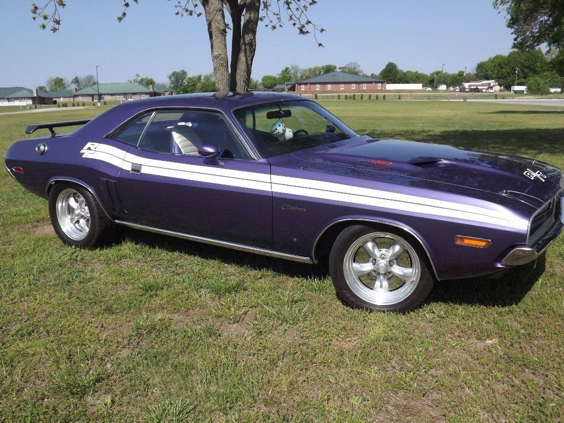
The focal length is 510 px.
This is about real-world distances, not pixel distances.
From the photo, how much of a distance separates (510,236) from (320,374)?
138 cm

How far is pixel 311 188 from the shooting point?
354cm

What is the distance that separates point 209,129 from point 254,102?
0.45 metres

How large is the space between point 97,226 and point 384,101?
226 ft

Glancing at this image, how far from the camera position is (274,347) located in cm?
318

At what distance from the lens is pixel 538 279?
3986mm

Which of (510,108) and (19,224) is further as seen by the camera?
(510,108)

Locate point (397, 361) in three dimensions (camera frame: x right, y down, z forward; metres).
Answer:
(0.68, 0.88, 2.99)

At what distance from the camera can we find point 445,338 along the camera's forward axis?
3.21 m

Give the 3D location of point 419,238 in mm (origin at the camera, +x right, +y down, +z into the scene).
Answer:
(865, 172, 3199)

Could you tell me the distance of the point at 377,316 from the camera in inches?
136

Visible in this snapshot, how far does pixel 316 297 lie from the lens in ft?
12.6

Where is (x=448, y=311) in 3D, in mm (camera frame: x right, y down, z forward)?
(1156, 696, 3537)

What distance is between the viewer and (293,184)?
3627 millimetres

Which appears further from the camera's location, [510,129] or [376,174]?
[510,129]

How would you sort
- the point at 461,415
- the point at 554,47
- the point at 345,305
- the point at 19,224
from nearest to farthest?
the point at 461,415 → the point at 345,305 → the point at 19,224 → the point at 554,47

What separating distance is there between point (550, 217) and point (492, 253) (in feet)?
2.87

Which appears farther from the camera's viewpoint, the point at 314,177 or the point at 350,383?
the point at 314,177

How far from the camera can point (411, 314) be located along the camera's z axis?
3.50 m

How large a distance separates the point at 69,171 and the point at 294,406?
3.29 m

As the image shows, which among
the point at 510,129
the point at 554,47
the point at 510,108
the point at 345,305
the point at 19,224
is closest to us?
the point at 345,305

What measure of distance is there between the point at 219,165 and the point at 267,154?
39 cm

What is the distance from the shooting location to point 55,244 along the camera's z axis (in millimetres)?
5219
